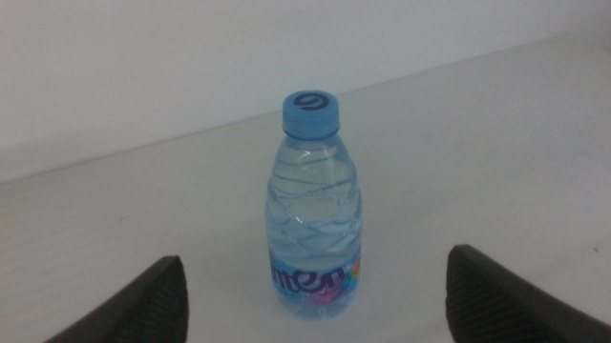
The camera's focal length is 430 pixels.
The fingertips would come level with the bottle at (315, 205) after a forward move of 12.2cm.
